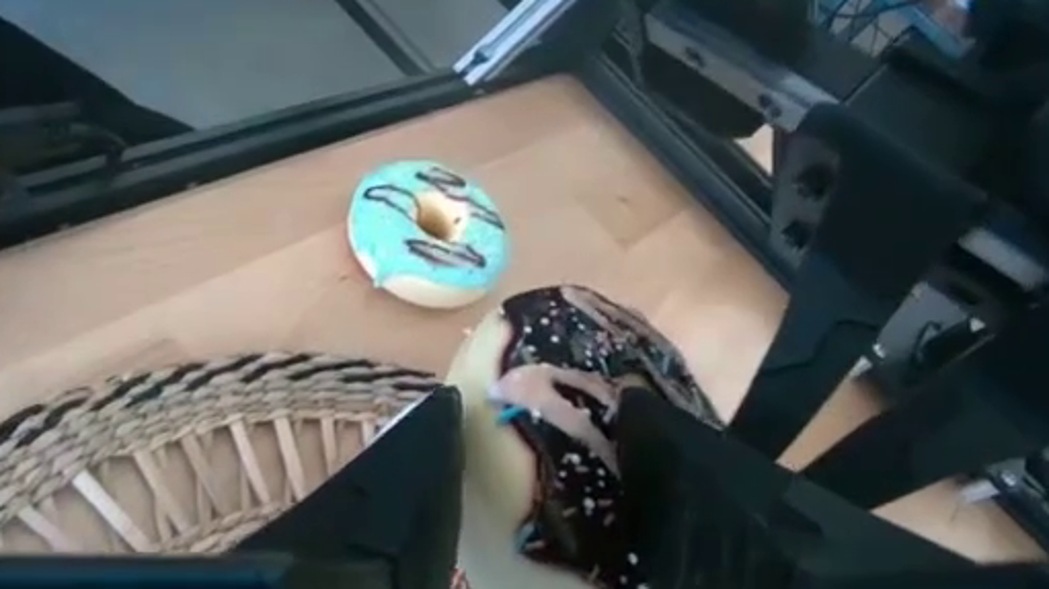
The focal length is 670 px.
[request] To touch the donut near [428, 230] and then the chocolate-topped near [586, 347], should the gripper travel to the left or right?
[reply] Right
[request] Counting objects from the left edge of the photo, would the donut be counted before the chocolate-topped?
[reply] Yes
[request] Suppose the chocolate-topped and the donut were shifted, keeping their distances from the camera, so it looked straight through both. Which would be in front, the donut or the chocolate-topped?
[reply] The chocolate-topped
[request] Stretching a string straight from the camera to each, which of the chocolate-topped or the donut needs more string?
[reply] The donut
